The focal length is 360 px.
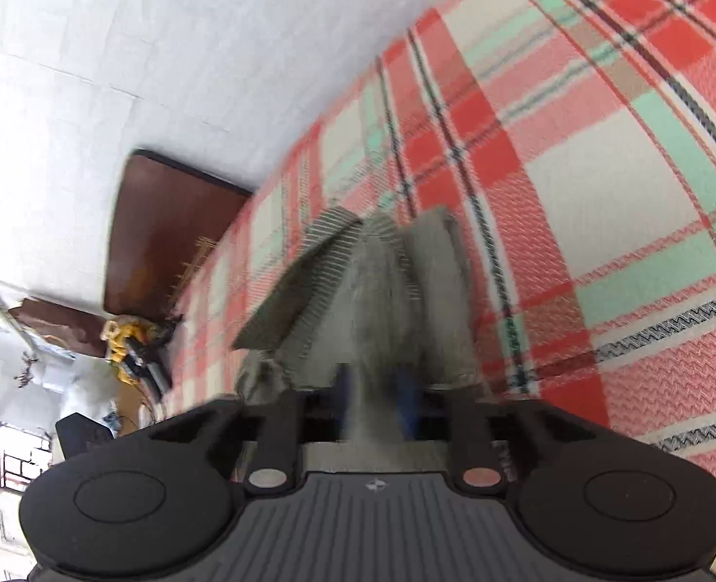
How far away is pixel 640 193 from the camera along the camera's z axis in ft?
0.434

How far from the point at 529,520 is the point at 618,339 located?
5.08 inches

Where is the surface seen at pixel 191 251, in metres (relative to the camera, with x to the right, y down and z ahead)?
(-0.372, -0.087, 0.752)

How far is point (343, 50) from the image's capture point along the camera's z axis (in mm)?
388

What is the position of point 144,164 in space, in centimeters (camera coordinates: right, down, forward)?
(-35.9, -20.7, 50.8)

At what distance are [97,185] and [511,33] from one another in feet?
2.317

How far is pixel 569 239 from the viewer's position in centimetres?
16.3

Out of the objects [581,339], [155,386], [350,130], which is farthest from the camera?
[155,386]

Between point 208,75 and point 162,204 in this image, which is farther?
point 162,204

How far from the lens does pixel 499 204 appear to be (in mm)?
202

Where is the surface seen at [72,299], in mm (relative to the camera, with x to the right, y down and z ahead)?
(-983, 34, 968)

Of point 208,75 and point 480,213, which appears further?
point 208,75

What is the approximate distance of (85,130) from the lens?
1.418 feet

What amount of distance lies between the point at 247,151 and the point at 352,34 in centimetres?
25.5

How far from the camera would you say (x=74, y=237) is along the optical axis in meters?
0.674

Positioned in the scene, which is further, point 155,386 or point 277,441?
point 155,386

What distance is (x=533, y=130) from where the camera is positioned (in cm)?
18.7

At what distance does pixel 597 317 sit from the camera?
0.471 ft

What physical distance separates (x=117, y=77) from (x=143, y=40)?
7.7 cm

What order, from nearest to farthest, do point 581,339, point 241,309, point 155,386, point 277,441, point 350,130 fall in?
point 277,441 < point 581,339 < point 350,130 < point 241,309 < point 155,386

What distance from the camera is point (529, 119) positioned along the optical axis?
0.190 metres

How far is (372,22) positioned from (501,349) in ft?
1.299

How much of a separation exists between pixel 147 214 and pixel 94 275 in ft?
1.349
